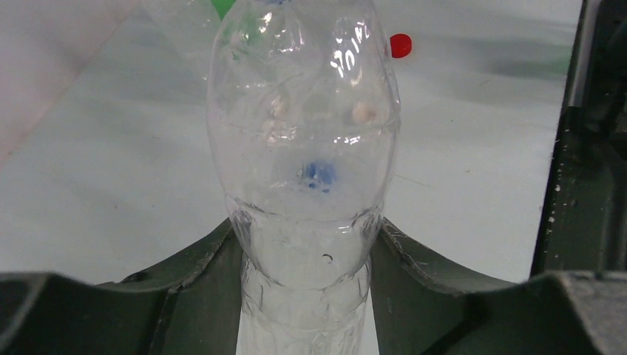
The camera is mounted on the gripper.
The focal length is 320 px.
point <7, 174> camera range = 48 centimetres
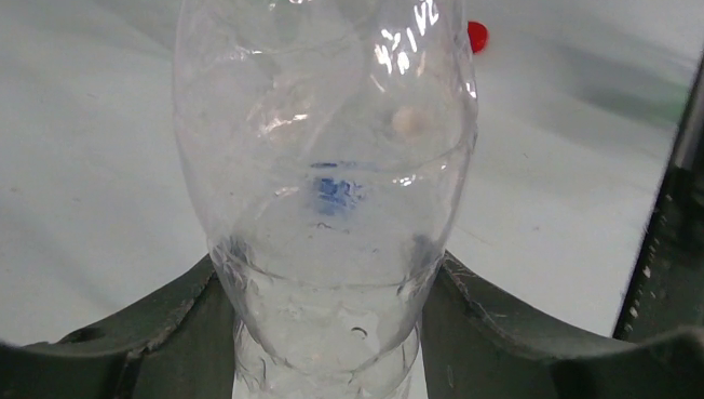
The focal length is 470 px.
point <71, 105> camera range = 41 centimetres
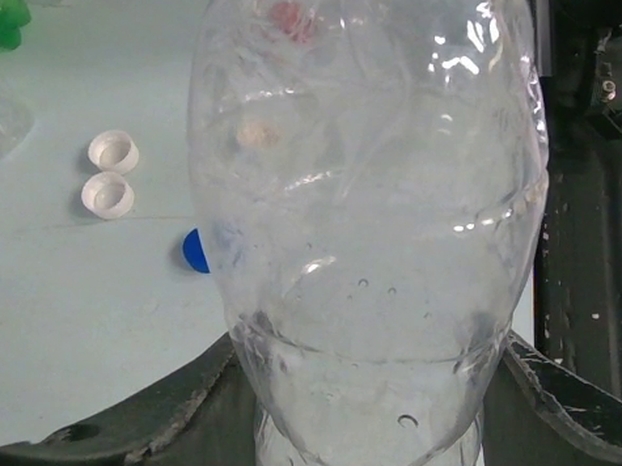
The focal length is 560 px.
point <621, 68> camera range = 39 centimetres
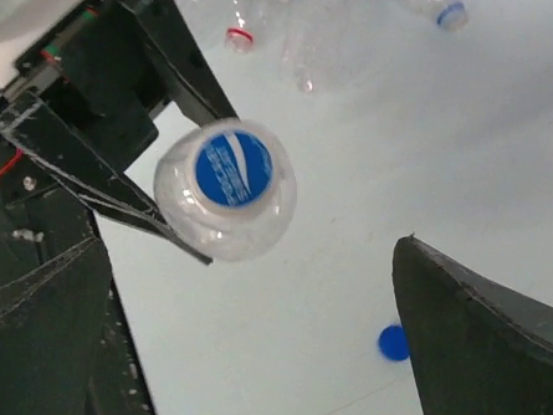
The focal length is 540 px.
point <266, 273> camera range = 51 centimetres
